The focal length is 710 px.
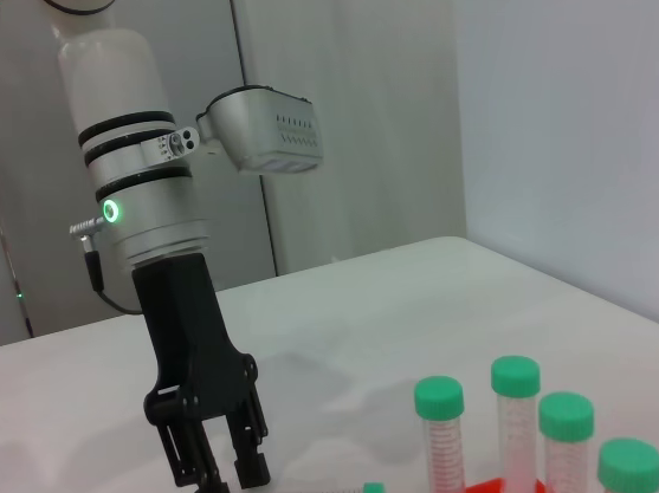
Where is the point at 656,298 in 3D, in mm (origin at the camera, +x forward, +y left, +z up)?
(620, -278, -44)

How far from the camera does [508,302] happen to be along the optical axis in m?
0.69

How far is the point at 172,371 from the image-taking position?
1.318 ft

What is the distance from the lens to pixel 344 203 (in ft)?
5.43

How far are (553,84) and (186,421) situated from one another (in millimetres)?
472

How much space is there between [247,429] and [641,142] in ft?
1.29

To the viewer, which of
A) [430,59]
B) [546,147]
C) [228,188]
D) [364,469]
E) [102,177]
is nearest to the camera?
[102,177]

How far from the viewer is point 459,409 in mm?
311

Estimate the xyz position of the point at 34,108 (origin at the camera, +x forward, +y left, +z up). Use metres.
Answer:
(2.006, 0.823, 0.388)

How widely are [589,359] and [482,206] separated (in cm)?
29.7

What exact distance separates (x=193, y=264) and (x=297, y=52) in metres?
1.39

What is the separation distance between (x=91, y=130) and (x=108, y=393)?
276 mm

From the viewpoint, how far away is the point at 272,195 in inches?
86.73

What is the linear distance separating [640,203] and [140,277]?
42.7 centimetres

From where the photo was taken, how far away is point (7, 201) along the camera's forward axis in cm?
204.7

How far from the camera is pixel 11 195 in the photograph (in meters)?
2.05

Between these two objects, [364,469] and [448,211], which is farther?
[448,211]

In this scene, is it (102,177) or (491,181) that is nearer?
(102,177)

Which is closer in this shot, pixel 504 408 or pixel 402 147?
pixel 504 408

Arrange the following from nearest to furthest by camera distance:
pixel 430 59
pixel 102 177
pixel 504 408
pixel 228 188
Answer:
pixel 504 408 → pixel 102 177 → pixel 430 59 → pixel 228 188

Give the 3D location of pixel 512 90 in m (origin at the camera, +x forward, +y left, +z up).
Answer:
(0.731, -0.186, 0.159)

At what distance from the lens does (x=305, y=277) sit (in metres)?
0.80

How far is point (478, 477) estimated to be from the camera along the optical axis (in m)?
0.45
